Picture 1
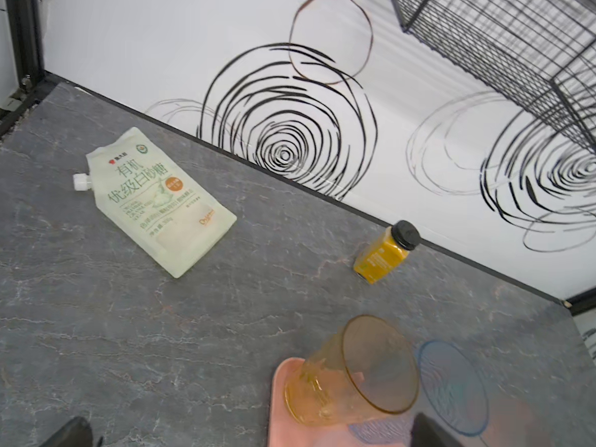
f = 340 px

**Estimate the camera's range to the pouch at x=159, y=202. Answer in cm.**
~44.7 centimeters

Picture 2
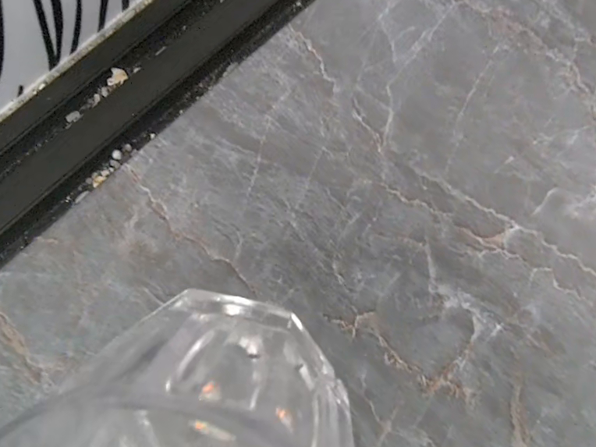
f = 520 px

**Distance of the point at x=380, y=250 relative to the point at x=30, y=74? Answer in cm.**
~15.7 centimeters

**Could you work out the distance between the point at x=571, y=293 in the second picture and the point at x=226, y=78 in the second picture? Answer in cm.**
~13.4 centimeters

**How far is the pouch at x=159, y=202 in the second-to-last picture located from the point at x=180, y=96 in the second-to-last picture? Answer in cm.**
~21.0 centimeters

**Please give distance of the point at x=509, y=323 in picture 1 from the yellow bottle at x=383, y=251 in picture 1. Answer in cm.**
~35.1 centimeters

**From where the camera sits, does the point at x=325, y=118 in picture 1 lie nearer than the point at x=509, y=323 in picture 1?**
yes

